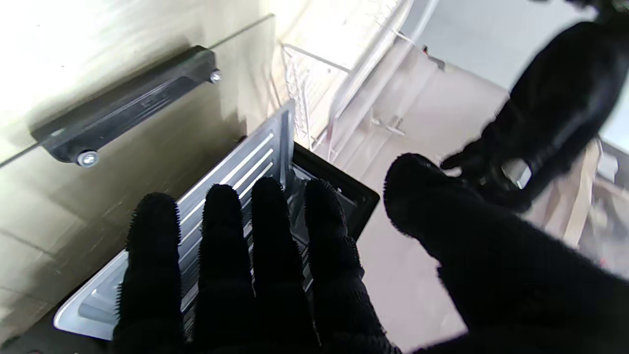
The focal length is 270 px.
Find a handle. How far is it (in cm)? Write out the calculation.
Pixel: (127, 106)
Opposite edges: (51, 155), (215, 61)
Size in the image = √((215 − 51)² + (155 − 61)²) = 189 px
Actual size ≈ 11.7 cm
Depth = focal length × actual size / size in the image = 270 × 11.7 / 189 = 16.7 cm
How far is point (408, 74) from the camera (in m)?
0.866
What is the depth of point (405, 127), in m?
0.798
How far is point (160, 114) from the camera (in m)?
0.218
